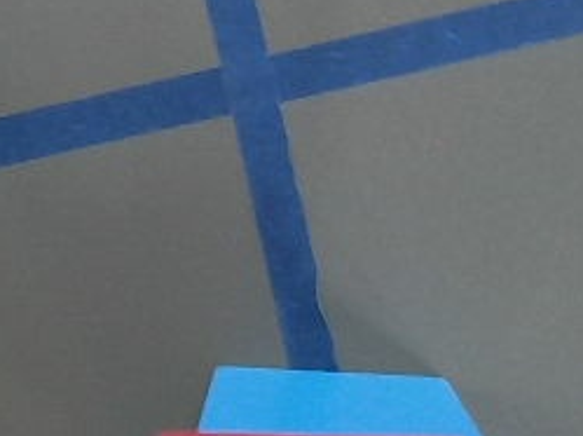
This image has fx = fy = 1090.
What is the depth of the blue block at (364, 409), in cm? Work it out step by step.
Physical span: about 4.9 cm
Opposite edges: (208, 391), (473, 423)
Span in the image = sqrt((473 - 208)^2 + (423 - 391)^2) = 267 px
Depth = focal length * physical span / span in the image = 1090 * 4.9 / 267 = 20.0 cm
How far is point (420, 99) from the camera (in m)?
0.22
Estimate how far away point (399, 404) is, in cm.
20.4
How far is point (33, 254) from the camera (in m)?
0.23
